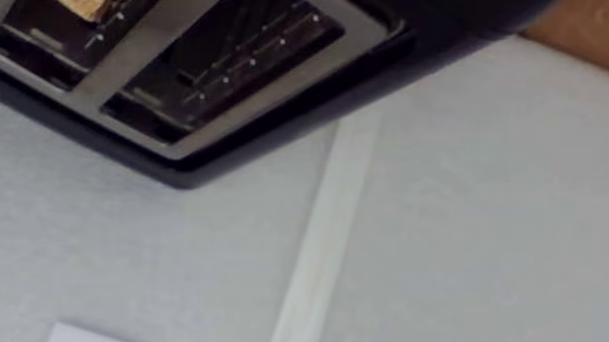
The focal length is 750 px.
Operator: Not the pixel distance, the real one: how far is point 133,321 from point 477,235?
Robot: approx 31 centimeters
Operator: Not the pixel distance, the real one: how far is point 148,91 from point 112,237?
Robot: approx 15 centimeters
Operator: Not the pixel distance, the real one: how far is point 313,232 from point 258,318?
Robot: approx 9 centimeters
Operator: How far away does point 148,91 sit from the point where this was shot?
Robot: It's about 51 centimeters away.
